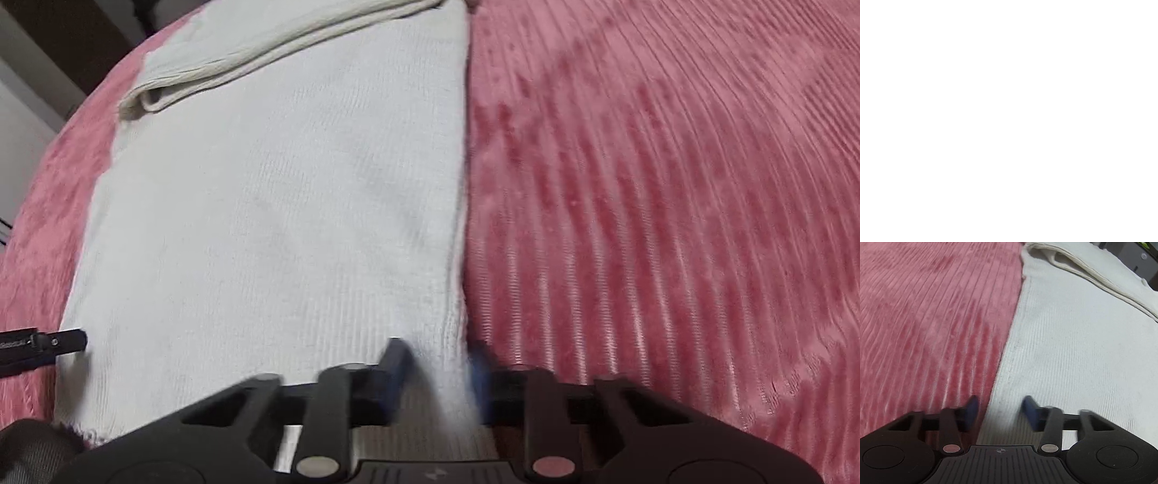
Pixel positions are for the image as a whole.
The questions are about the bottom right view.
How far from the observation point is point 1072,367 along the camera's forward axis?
0.183 metres

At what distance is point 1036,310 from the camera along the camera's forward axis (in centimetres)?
20.0

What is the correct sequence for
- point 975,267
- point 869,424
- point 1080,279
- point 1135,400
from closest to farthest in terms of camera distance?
1. point 869,424
2. point 1135,400
3. point 975,267
4. point 1080,279

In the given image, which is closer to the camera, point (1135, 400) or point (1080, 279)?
point (1135, 400)

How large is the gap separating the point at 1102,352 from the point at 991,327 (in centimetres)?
14.9

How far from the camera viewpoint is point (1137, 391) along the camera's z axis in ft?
0.627

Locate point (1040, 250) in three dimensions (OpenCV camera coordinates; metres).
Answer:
(0.061, -0.204, 0.249)

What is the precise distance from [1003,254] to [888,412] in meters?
0.289

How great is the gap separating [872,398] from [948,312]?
13.6 cm

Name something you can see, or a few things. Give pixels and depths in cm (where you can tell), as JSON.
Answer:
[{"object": "white knit garment", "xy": [1078, 351], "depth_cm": 19.3}, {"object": "pink ribbed bedspread", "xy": [910, 313], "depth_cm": 17.7}, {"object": "thick band", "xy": [1099, 268]}]

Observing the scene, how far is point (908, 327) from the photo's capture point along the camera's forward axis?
0.557ft

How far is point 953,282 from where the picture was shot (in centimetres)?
20.7

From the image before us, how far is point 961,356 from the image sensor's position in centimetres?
17.0

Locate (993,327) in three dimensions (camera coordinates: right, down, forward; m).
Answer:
(-0.017, -0.041, 0.190)

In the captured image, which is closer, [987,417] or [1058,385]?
[987,417]

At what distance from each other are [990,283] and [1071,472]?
0.231 meters

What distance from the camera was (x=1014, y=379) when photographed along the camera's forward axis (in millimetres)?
160

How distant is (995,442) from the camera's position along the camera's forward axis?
0.457 feet
